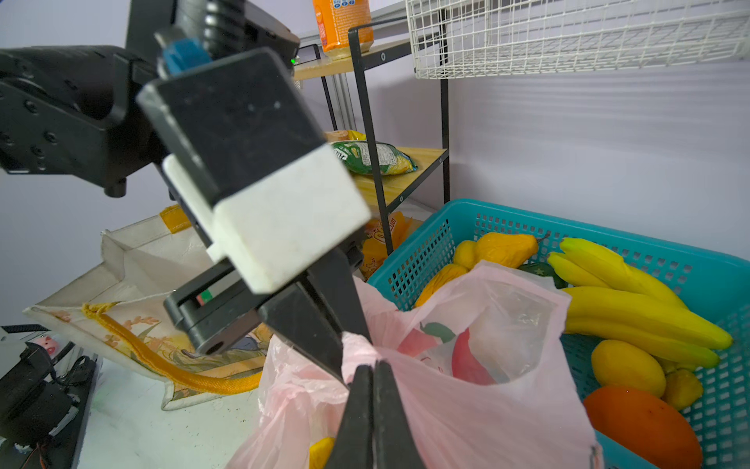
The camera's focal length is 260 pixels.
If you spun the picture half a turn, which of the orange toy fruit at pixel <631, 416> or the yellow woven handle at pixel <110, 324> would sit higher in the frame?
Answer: the orange toy fruit
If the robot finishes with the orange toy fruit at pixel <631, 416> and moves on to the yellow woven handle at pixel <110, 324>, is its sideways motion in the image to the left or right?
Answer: left
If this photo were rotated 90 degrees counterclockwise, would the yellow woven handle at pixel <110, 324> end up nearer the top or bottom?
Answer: bottom
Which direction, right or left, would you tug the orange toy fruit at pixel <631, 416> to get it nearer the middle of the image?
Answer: left
